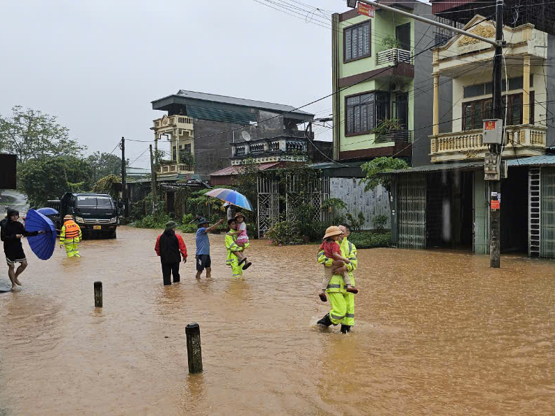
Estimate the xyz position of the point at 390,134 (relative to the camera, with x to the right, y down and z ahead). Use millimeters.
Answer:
(4777, -3111, 23466)

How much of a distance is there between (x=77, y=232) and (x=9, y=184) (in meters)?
9.99

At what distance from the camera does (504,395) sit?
508 centimetres

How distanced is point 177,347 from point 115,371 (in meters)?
0.99

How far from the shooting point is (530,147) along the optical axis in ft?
57.4

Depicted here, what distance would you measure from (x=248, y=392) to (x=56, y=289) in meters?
8.02

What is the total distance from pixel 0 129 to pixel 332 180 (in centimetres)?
4316

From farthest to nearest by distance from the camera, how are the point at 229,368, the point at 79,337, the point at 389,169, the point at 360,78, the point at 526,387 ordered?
the point at 360,78
the point at 389,169
the point at 79,337
the point at 229,368
the point at 526,387

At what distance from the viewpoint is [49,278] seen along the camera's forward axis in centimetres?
1389

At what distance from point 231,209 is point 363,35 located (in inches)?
382

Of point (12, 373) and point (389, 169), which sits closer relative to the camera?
point (12, 373)

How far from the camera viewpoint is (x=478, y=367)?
19.5 ft

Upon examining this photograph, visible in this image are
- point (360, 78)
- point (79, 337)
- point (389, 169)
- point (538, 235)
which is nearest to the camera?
point (79, 337)

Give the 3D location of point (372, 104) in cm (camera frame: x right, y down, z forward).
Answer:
(418, -456, 2453)

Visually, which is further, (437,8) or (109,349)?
(437,8)

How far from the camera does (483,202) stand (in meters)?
17.2

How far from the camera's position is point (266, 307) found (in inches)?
378

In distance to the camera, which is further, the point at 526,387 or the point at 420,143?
the point at 420,143

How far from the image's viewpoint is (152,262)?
16.7 m

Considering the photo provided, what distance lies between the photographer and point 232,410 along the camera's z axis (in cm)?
506

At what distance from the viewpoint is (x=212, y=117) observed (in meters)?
42.4

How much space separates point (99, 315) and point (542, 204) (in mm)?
12273

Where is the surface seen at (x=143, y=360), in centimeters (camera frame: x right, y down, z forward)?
(-153, 175, 670)
